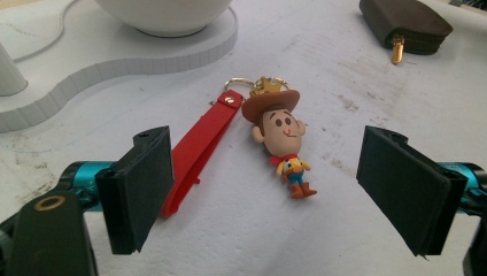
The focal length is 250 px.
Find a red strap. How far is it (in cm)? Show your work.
Pixel: (198, 152)
Endpoints: (178, 142), (208, 159)
Size in the image = sqrt((208 - 178)^2 + (159 - 142)^2) = 34 px
Physical size ≈ 2.2 cm
Distance = focal length * physical size / size in the image = 250 * 2.2 / 34 = 16.2 cm
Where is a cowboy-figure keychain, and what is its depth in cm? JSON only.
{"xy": [281, 138], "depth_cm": 15.2}
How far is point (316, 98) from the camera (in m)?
0.215
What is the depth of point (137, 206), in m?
0.073
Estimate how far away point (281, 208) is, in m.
0.144
